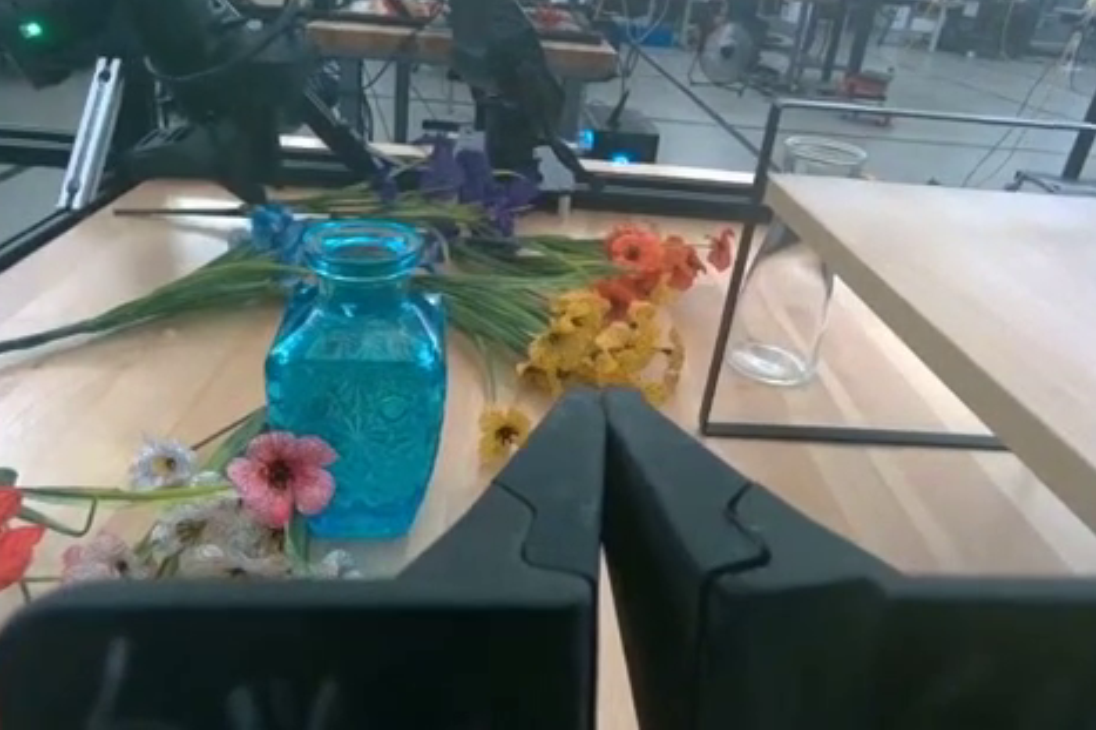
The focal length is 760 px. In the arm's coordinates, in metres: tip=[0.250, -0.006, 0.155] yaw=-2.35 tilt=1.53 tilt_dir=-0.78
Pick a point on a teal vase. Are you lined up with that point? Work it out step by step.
Teal vase: at (355, 365)
Spot straight below the gripper: below the image
Error right in the image ≈ -0.067 m
Error up in the image ≈ 0.152 m
Image right, in the arm's axes = (cos(yaw), sin(yaw)) = (cos(-2.35), sin(-2.35)) = (-0.703, -0.711)
Image up, in the arm's axes = (-sin(yaw), cos(yaw)) = (0.711, -0.703)
Move = error right · image right + error up · image up = -0.067 · (-0.703, -0.711) + 0.152 · (0.711, -0.703) = (0.155, -0.059) m
Target = tip + move = (0.250, -0.006) + (0.155, -0.059) = (0.405, -0.065) m
Distance to move = √(0.155² + (-0.059)²) = 0.166 m
Lined up (within 0.02 m)? 0.166 ≥ 0.02, so no
